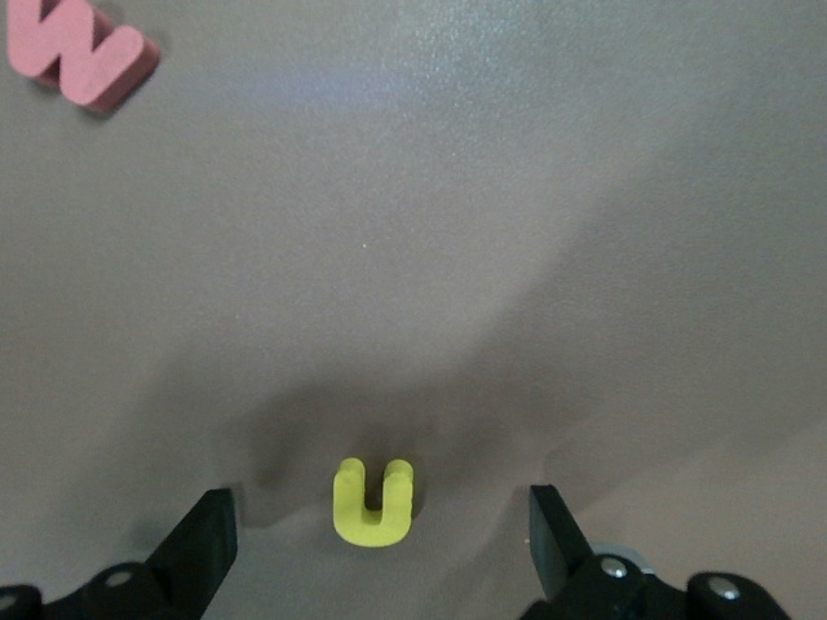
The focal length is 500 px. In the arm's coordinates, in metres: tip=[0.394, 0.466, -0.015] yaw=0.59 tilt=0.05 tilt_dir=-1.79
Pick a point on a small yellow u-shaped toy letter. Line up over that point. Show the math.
Small yellow u-shaped toy letter: pixel (366, 528)
Going straight down, the gripper lands at: (383, 493)
Error right in the image ≈ -0.003 m
Error up in the image ≈ -0.001 m
Image right, in the arm's axes = (cos(yaw), sin(yaw)) = (cos(0.59), sin(0.59)) = (0.831, 0.556)
Image up, in the arm's axes = (-sin(yaw), cos(yaw)) = (-0.556, 0.831)
Move = error right × image right + error up × image up = -0.003 × (0.831, 0.556) + (-0.001) × (-0.556, 0.831) = (-0.002, -0.002) m
New position = tip + move = (0.394, 0.466) + (-0.002, -0.002) = (0.392, 0.464) m
Distance to move = √((-0.002)² + (-0.002)²) = 0.003 m
Lined up before moving (within 0.02 m)? 0.003 < 0.02, so yes
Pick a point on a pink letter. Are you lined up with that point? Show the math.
Pink letter: pixel (65, 45)
Going straight down, the gripper lands at: (383, 493)
Error right in the image ≈ -0.077 m
Error up in the image ≈ 0.133 m
Image right, in the arm's axes = (cos(yaw), sin(yaw)) = (cos(0.59), sin(0.59)) = (0.831, 0.556)
Image up, in the arm's axes = (-sin(yaw), cos(yaw)) = (-0.556, 0.831)
Move = error right × image right + error up × image up = -0.077 × (0.831, 0.556) + 0.133 × (-0.556, 0.831) = (-0.138, 0.068) m
New position = tip + move = (0.394, 0.466) + (-0.138, 0.068) = (0.256, 0.534) m
Distance to move = √((-0.138)² + 0.068²) = 0.154 m
Lined up (within 0.02 m)? 0.154 ≥ 0.02, so no
